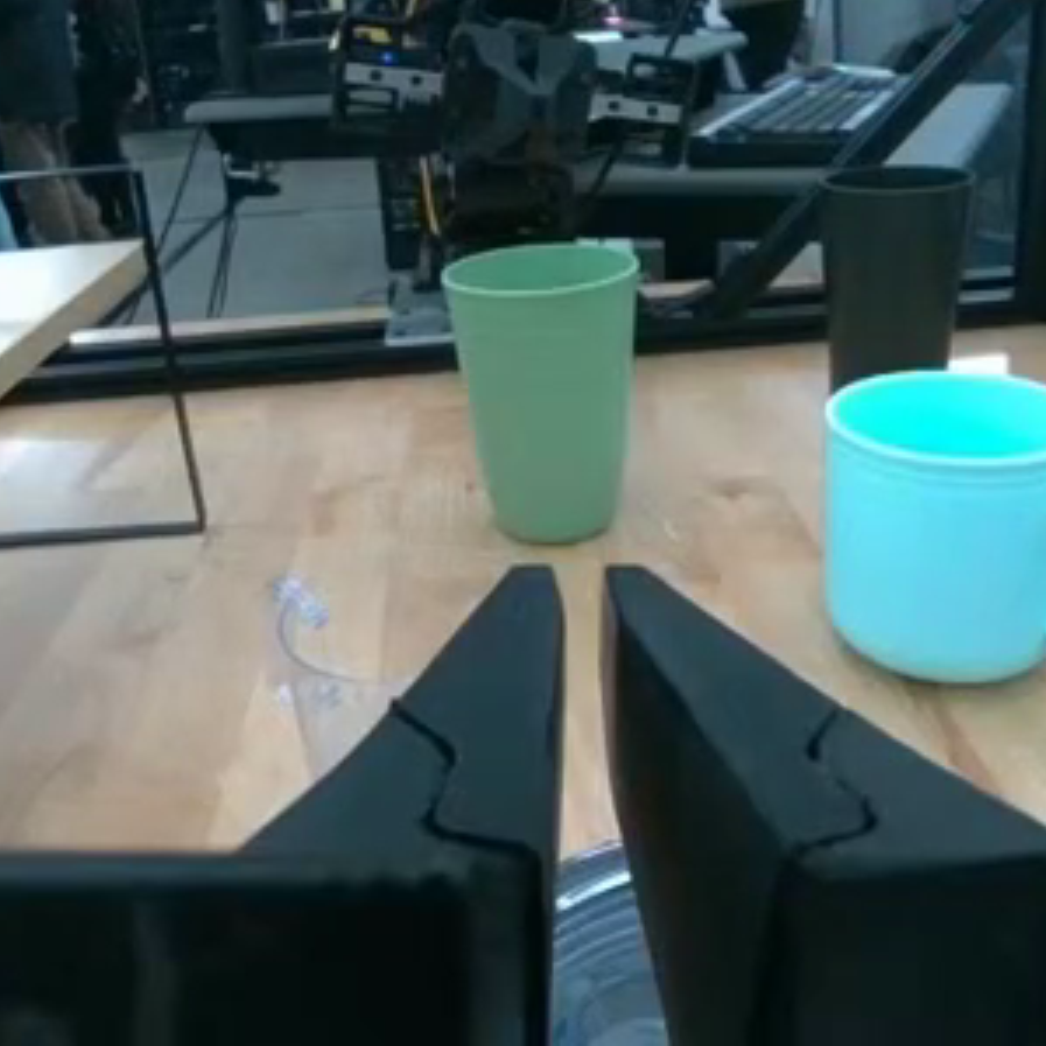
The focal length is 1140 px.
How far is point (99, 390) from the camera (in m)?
0.772
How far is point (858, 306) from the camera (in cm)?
58.8
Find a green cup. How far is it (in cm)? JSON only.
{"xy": [533, 446], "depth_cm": 49.5}
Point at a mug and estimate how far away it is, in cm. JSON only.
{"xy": [963, 488], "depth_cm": 35.2}
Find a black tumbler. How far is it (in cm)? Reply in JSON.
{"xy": [893, 208], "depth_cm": 55.8}
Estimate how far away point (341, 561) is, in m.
0.522
